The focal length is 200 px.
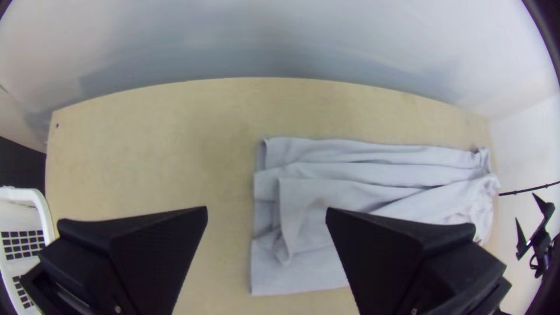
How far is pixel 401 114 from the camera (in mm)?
265

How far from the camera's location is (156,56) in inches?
11.67

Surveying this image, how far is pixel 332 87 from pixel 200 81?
0.554 ft

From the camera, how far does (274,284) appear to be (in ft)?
0.625

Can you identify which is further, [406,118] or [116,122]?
[406,118]

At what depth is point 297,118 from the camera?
22.9 centimetres

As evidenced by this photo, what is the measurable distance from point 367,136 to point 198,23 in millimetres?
303

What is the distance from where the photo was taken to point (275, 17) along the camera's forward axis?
0.847 ft

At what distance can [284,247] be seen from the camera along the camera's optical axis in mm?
200

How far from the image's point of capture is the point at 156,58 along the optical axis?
302 millimetres

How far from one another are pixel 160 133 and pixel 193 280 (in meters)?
0.163

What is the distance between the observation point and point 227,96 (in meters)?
0.219

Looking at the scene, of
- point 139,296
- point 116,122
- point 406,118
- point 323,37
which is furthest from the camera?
point 323,37

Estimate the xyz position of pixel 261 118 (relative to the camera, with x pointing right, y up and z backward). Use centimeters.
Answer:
(-0.5, 4.7, -22.1)

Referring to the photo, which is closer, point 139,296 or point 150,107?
point 139,296

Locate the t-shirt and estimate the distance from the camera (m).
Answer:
(373, 175), 0.234 m

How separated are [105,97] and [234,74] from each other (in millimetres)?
267

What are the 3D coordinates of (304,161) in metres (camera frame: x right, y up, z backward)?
(0.043, -0.001, -0.220)
